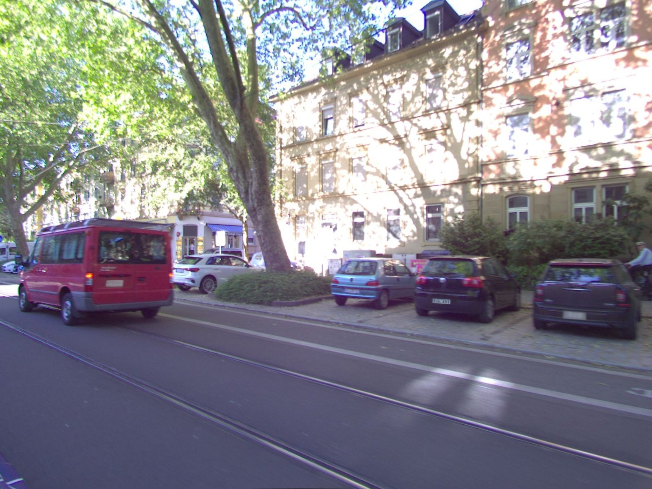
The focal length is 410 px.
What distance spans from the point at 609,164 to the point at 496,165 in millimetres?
4483

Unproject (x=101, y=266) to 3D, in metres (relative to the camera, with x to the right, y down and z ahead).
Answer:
(-4.05, 0.39, 7.12)

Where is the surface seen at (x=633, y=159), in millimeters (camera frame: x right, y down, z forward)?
(11669, -3169, 16147)

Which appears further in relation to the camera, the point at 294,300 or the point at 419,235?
the point at 419,235

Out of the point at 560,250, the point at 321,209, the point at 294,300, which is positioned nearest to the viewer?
the point at 294,300

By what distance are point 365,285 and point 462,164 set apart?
12685 millimetres

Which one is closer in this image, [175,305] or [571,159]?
[175,305]

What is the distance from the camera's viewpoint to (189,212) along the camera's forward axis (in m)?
37.1

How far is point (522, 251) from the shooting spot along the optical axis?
15949 mm

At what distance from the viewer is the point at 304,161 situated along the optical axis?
90.5 ft

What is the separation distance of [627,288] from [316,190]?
20.8 meters

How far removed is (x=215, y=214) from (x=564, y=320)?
35.1 metres

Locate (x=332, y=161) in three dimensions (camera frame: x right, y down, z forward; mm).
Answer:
(400, -5156, 26127)

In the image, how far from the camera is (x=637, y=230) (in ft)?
47.9

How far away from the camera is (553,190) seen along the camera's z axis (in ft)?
58.5

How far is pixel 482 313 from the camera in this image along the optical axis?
29.6 feet

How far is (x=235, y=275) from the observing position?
13.8 metres

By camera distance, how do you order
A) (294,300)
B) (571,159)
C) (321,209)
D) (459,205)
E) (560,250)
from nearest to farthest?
(294,300), (560,250), (571,159), (459,205), (321,209)

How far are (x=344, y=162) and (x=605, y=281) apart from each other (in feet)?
62.9

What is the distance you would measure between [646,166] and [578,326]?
11.1 metres

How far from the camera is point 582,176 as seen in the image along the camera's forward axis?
17.1 meters

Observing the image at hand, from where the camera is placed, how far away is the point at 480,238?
56.8 ft

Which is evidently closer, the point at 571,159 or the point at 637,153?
the point at 637,153
